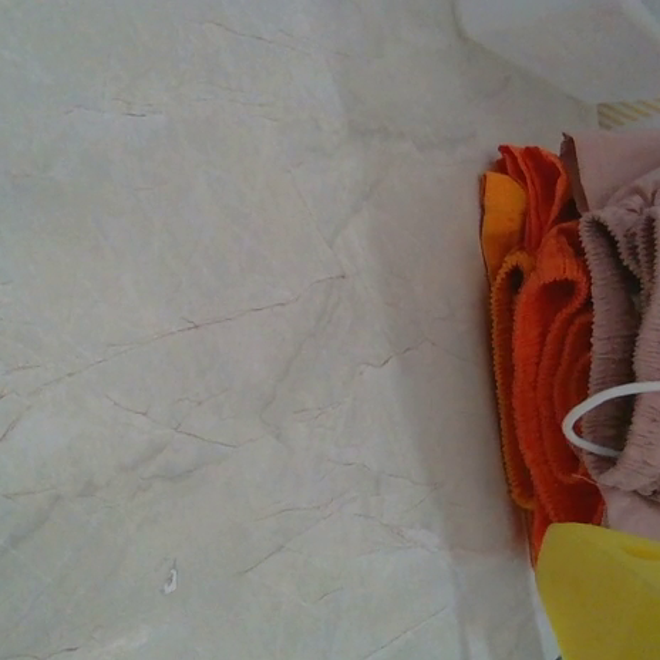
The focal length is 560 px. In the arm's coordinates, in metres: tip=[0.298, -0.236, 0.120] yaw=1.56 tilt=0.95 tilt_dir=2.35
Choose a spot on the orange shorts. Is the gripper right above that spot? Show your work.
Orange shorts: at (539, 370)
Going straight down, the gripper lands at: (18, 505)
Gap right in the image ≈ 0.298 m
Gap up in the image ≈ 0.058 m
Image right, in the arm's axes = (cos(yaw), sin(yaw)) = (cos(1.56), sin(1.56)) = (0.011, 1.000)
Image up, in the arm's axes = (-sin(yaw), cos(yaw)) = (-1.000, 0.011)
Move = gap right × image right + gap up × image up = 0.298 × (0.011, 1.000) + 0.058 × (-1.000, 0.011) = (-0.055, 0.299) m
Target = tip + move = (0.298, -0.236) + (-0.055, 0.299) = (0.243, 0.063) m
Distance to move = √((-0.055)² + 0.299²) = 0.304 m
Lined up (within 0.02 m)? 0.304 ≥ 0.02, so no
